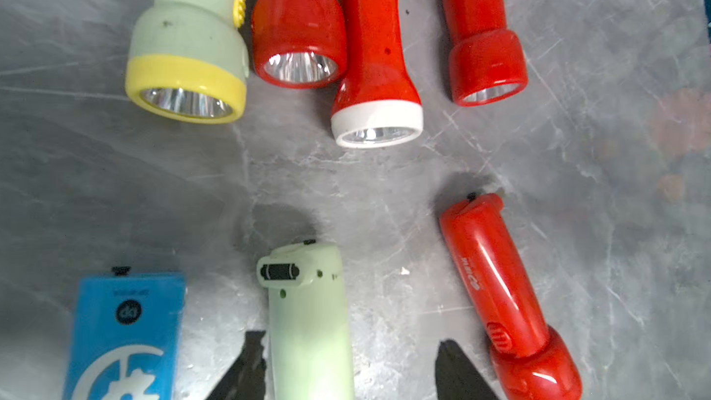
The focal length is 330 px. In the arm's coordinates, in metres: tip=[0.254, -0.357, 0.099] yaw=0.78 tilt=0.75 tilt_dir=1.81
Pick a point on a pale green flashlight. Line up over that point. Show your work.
Pale green flashlight: at (310, 334)
Where the gripper would land: (305, 314)
Offset right in the image ~ 0.002 m
Offset up in the image ~ -0.008 m
Image right, in the arm's axes = (cos(yaw), sin(yaw)) = (cos(0.78), sin(0.78)) = (0.711, 0.703)
Image up, in the arm's axes = (-sin(yaw), cos(yaw)) = (-0.703, 0.711)
Move = offset right * image right + offset up * image up = 0.002 * (0.711, 0.703) + (-0.008) * (-0.703, 0.711) = (0.007, -0.004) m
Goal = tip + move = (0.254, -0.357) + (0.007, -0.004) = (0.261, -0.361) m
Distance to move = sqrt(0.007**2 + (-0.004)**2) = 0.008 m
Already lined up (within 0.02 m)? 0.008 < 0.02, so yes
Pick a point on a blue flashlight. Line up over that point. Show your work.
Blue flashlight: at (120, 359)
Where the gripper would land: (305, 314)
Offset right in the image ~ -0.066 m
Offset up in the image ~ -0.007 m
Image right, in the arm's axes = (cos(yaw), sin(yaw)) = (cos(0.78), sin(0.78)) = (0.711, 0.703)
Image up, in the arm's axes = (-sin(yaw), cos(yaw)) = (-0.703, 0.711)
Move = offset right * image right + offset up * image up = -0.066 * (0.711, 0.703) + (-0.007) * (-0.703, 0.711) = (-0.042, -0.051) m
Goal = tip + move = (0.254, -0.357) + (-0.042, -0.051) = (0.212, -0.408) m
Distance to move = sqrt((-0.042)**2 + (-0.051)**2) = 0.066 m
Already lined up (within 0.02 m)? 0.066 >= 0.02, so no
